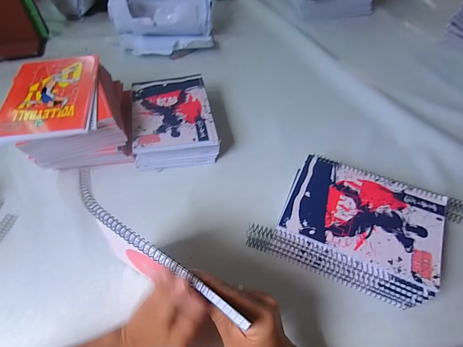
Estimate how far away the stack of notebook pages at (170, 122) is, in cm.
54.2
